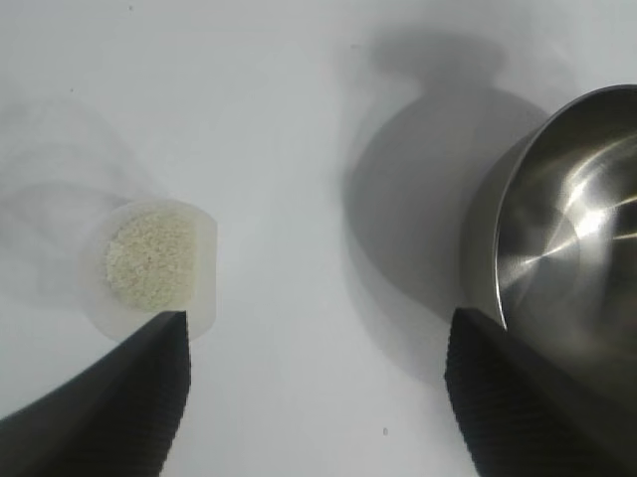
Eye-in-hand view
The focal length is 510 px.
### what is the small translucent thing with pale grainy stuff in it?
It looks like a small clear plastic cup or container holding pale yellowish grains.

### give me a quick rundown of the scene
A plain white surface holds a small clear container of pale grains on the left and a shiny metal vessel on the right. Two dark gripper fingertips poke in from the bottom, and there are soft shadows on the surface.

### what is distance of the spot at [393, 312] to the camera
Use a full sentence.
The estimated depth of the spot at [393, 312] from the camera is 0.352 metres.

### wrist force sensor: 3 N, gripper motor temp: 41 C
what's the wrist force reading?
3 N

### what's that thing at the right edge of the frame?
It's a shiny metal container, like a steel bowl or pot.

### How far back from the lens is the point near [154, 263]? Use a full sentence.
Relative to the camera, the point near [154, 263] sits at a depth of 0.298 metres.

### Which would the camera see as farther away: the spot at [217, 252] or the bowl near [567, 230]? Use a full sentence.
Comparing the bowl near [567, 230] and the spot at [217, 252], the more distant object is the bowl near [567, 230].

